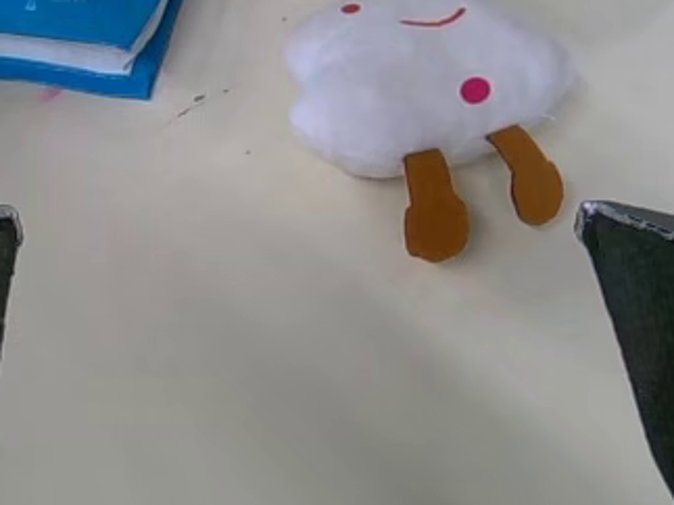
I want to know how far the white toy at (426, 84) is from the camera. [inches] Maybe 9.5 in.
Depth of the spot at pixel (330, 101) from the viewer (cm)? The spot at pixel (330, 101) sits about 24.8 cm away.
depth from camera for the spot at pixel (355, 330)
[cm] Somewhere near 22.2 cm.
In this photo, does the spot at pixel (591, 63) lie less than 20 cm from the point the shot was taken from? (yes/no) no
